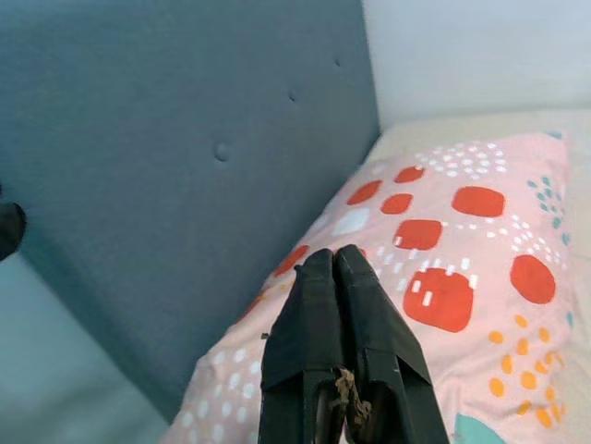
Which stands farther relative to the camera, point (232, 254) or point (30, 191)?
point (232, 254)

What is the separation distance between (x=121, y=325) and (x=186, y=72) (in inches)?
10.86

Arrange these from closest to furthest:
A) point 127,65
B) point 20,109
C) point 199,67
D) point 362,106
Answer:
point 20,109
point 127,65
point 199,67
point 362,106

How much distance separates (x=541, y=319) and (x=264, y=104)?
430 millimetres

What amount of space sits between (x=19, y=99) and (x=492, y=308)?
0.433 metres

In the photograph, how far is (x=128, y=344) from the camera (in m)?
0.370

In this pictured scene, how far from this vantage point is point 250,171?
20.84 inches

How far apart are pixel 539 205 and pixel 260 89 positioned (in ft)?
1.301

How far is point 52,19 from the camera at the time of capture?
30.5 cm

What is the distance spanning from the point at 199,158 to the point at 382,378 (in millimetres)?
413

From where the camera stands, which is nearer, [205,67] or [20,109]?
[20,109]

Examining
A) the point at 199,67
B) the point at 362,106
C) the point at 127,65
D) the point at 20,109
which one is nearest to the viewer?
the point at 20,109

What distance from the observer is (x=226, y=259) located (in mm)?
488

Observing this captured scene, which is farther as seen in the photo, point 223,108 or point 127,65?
point 223,108

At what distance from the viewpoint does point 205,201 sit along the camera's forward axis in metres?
0.454

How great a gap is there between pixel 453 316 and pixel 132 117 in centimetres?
35.9

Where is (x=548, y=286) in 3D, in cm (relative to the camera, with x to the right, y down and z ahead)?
(26.0, 6.9, 38.6)

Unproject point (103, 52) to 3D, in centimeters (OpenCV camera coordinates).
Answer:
(-17.2, -15.0, 34.0)

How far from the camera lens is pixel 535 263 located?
1.300 ft

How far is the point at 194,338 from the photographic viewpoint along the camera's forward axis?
17.34 inches

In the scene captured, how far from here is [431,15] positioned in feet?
2.660

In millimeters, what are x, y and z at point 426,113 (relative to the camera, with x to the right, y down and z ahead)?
(321, -257, 920)

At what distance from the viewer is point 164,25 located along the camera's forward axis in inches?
15.53
